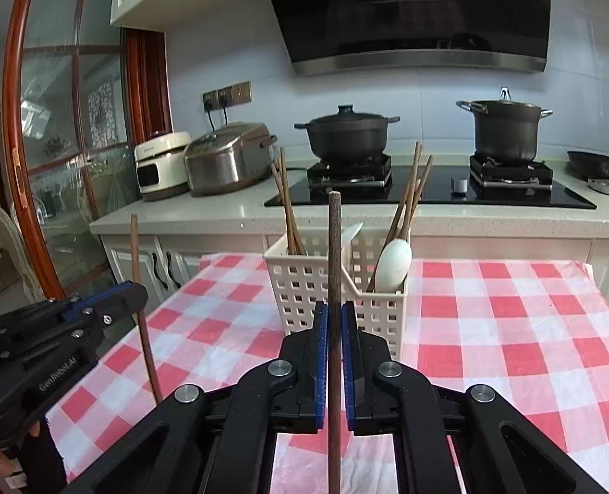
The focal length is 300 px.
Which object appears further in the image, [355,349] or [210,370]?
[210,370]

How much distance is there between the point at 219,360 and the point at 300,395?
34.6 cm

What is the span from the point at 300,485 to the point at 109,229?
1.005 m

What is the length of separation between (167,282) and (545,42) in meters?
1.477

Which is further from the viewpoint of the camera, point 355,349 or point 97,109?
point 97,109

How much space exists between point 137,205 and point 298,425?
49.33 inches

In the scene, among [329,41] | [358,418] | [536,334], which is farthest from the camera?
[329,41]

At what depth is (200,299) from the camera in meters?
0.537

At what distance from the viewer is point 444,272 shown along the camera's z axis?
1.632 feet

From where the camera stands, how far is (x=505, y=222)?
0.452 m

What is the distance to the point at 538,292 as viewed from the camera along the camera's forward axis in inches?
14.84

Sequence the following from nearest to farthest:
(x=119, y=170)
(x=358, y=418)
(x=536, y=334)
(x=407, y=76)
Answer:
1. (x=358, y=418)
2. (x=536, y=334)
3. (x=407, y=76)
4. (x=119, y=170)

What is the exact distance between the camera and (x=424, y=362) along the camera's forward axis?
1.046 ft

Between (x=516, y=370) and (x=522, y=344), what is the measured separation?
5.0 centimetres

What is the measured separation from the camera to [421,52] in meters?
0.760

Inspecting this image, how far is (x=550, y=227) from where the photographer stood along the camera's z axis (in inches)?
16.49

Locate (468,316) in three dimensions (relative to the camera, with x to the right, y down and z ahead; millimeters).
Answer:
(236, 103, 376)

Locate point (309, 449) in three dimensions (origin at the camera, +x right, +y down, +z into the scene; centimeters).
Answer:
(0.0, 19.8, 24.0)

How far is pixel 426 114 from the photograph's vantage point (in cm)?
93.4

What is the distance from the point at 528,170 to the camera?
58.1 cm

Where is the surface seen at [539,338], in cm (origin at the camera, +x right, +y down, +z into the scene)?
(31.1, 12.8, 29.2)

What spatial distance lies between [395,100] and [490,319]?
879mm

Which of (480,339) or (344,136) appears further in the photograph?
(344,136)
